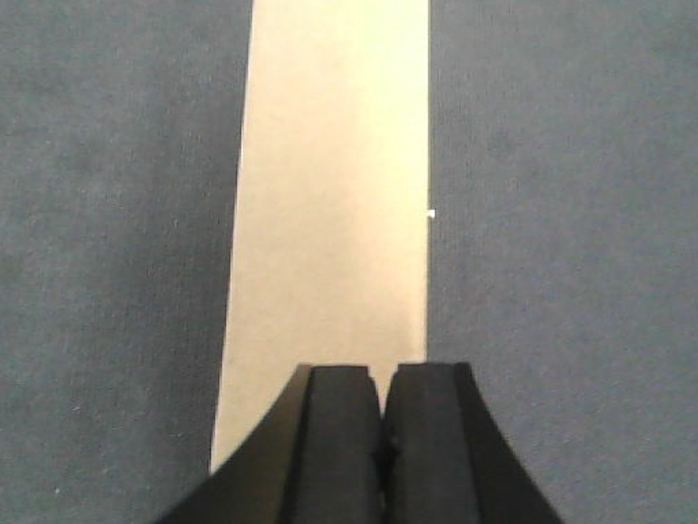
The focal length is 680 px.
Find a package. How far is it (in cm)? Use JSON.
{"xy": [333, 163], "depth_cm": 18.4}
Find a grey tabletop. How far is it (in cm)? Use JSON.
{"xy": [634, 191], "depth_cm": 36.5}
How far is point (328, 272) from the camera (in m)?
0.18
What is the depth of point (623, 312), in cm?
34.6
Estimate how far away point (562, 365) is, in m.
0.34
